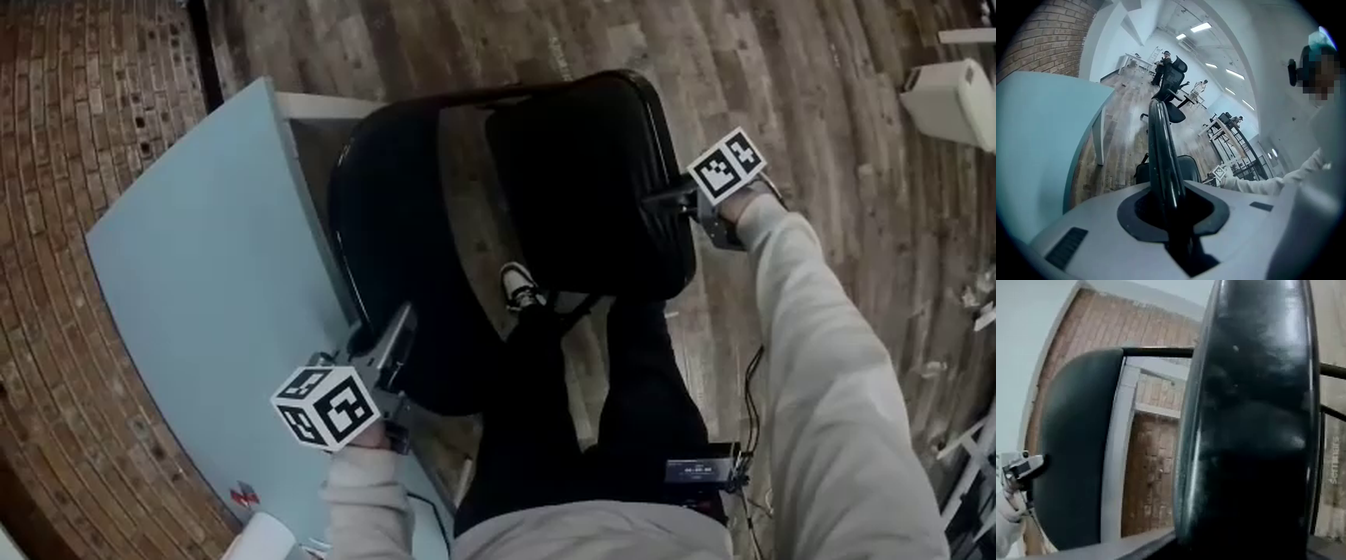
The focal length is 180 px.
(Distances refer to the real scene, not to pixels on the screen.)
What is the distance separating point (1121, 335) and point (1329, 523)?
70.20 inches

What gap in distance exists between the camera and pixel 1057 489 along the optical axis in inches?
20.15

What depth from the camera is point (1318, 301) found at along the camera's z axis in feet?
2.090

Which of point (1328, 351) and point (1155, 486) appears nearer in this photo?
point (1328, 351)

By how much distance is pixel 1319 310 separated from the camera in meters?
0.627

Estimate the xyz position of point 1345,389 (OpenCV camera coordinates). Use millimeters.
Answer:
(623, -137, 461)

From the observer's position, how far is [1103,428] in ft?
1.865

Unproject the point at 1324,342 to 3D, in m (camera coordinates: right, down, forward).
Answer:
(0.647, -0.371, 0.579)

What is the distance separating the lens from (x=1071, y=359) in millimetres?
1363

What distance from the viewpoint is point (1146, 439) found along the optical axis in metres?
1.336

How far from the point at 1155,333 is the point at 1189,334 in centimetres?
30.4

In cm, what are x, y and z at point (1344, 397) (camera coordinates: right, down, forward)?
(61.6, -10.4, 46.1)

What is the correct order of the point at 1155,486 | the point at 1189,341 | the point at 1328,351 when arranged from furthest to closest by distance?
the point at 1189,341, the point at 1155,486, the point at 1328,351

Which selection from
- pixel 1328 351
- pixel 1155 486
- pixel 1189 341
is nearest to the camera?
pixel 1328 351

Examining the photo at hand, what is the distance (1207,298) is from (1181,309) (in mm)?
251

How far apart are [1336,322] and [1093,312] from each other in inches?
67.00

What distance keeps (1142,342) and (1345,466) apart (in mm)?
1585

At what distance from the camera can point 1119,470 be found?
57.1 cm

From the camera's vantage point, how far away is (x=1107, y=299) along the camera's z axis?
1.482 meters

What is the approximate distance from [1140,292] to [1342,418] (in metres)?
1.705

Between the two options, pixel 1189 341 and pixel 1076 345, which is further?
pixel 1189 341

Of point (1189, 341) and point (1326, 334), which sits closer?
point (1326, 334)

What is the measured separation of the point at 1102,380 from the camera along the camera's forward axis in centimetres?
57.4
